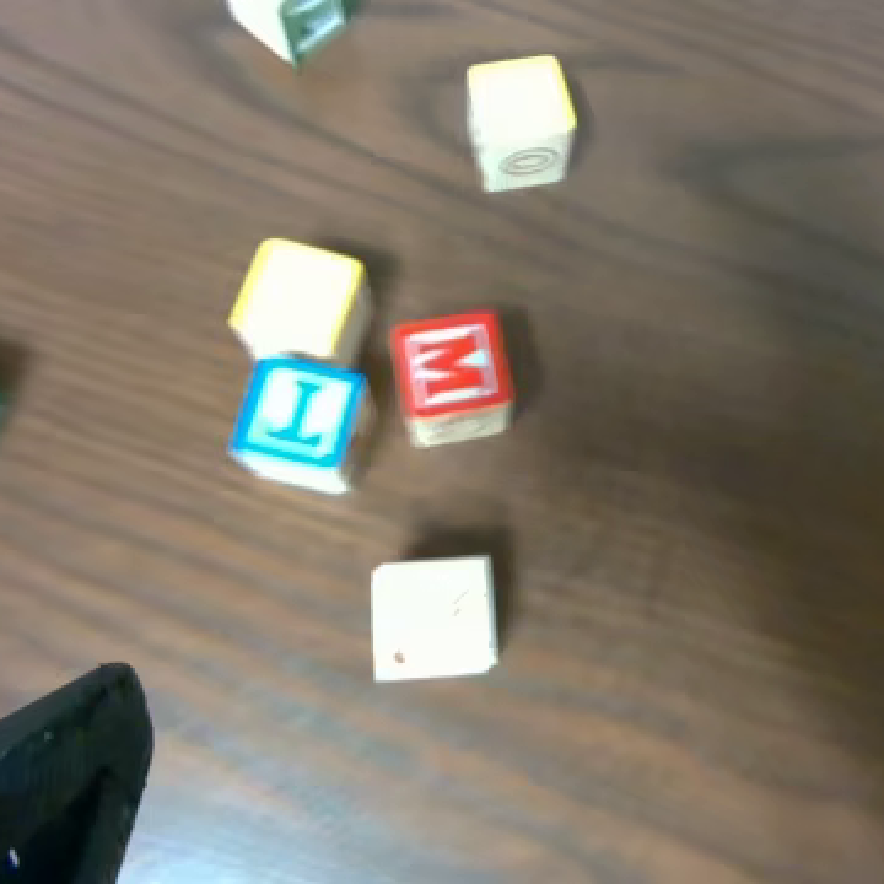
Q1. The whitish block at column 300, row 308 lands on which side, right or left, if the image is flipped side-to-side?
Options: left | right
A1. right

Q2. Starting at the middle of the photo, does the path to the blue-lettered block at column 308, row 401 head away from or towards the right border?
Options: away from | towards
A2. away from

Q3. Suppose the blue-lettered block at column 308, row 401 gets nudged to the left in the picture; would it end up more centred?
Options: yes | no
A3. no

